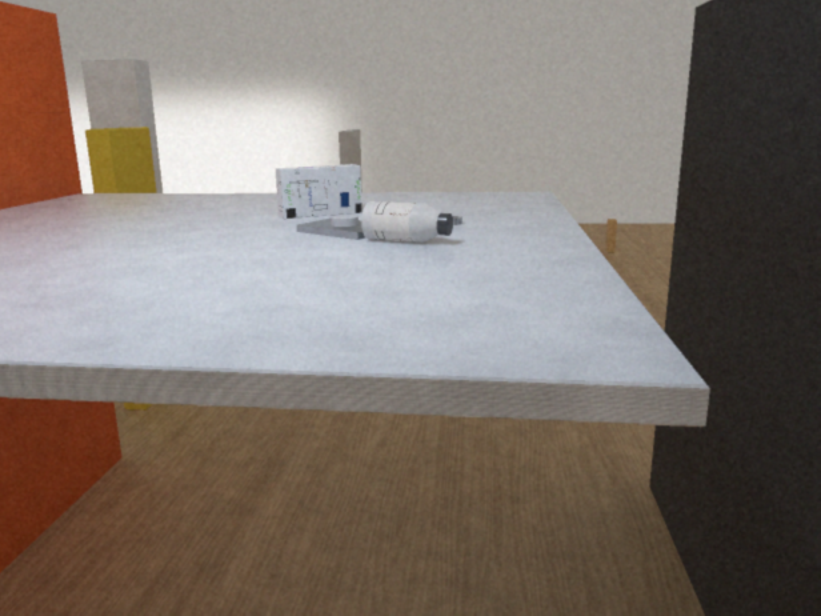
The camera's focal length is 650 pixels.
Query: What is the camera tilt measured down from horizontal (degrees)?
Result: ~17 degrees.
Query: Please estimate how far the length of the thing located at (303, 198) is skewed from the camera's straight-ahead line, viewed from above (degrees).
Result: ~66 degrees.
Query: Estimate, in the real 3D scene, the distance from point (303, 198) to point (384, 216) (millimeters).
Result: ~288 mm.
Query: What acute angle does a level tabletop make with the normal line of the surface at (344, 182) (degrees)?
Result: ~0 degrees.
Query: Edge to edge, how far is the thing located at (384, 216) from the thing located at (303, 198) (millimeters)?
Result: ~227 mm.
